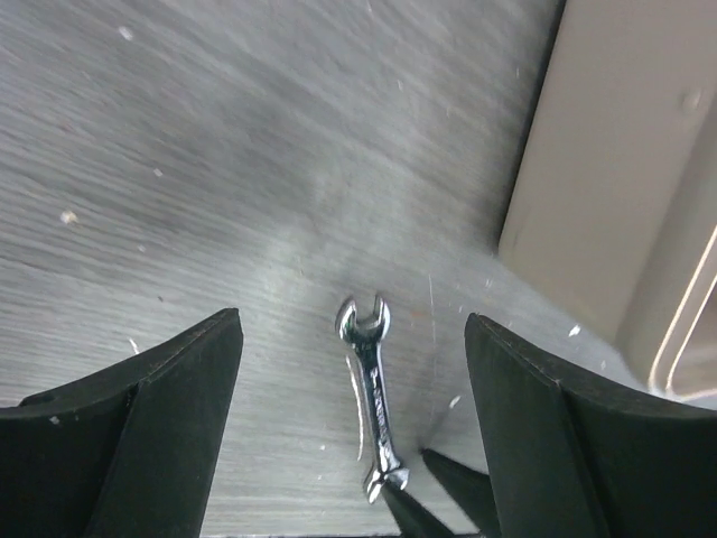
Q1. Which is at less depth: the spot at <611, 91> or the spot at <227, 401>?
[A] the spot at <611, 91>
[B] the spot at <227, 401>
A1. B

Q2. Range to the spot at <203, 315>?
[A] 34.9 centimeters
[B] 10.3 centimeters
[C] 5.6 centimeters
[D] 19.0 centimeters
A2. D

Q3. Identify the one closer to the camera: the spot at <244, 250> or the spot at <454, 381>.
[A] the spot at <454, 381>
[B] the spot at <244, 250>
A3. B

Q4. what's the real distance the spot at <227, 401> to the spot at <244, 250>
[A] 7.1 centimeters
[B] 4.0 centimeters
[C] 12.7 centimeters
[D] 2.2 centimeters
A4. A

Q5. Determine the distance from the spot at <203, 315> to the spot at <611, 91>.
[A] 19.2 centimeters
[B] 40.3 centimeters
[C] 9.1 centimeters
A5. A

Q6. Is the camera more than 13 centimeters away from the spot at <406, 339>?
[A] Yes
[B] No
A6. A

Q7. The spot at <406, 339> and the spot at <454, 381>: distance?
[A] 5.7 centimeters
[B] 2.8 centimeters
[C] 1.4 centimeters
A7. A

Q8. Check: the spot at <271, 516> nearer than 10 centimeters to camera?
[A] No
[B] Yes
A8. A

